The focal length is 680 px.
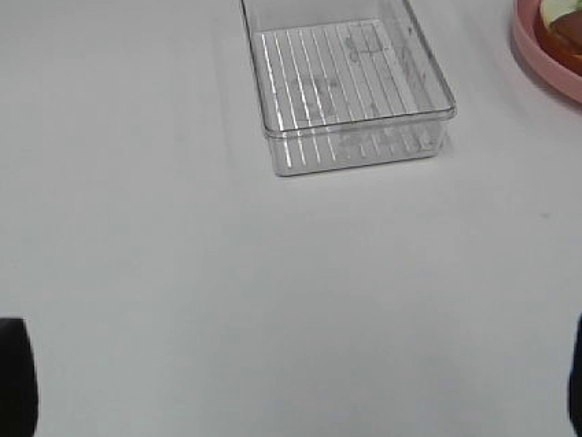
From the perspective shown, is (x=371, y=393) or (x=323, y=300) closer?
(x=371, y=393)

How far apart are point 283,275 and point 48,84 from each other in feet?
0.882

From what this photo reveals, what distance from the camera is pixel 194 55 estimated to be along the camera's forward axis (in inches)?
22.56

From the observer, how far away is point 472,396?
0.380m

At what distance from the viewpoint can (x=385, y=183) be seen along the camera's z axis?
1.573 feet

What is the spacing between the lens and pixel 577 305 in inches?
16.31

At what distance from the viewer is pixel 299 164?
48.3 cm

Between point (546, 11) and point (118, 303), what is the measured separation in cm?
41.2

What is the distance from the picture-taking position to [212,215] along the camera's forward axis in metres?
0.466

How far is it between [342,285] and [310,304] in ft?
0.080

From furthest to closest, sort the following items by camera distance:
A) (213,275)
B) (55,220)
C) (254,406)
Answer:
(55,220) → (213,275) → (254,406)

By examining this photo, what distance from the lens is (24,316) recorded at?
1.376ft

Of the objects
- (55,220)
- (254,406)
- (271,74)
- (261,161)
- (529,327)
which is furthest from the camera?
(271,74)

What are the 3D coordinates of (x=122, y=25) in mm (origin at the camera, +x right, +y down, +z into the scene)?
(-150, -172, 601)

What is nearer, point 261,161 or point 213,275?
point 213,275

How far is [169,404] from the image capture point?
383mm

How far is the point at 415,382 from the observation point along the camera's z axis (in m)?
0.386

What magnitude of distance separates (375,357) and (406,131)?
0.162 metres

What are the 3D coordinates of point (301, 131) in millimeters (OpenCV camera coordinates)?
(7, -59, 453)

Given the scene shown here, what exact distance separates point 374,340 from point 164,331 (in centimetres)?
12.5

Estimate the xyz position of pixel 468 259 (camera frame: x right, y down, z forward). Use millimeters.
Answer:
(115, 26, 438)

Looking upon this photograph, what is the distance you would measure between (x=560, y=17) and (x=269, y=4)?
0.240 meters

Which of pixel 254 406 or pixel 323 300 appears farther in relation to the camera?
pixel 323 300
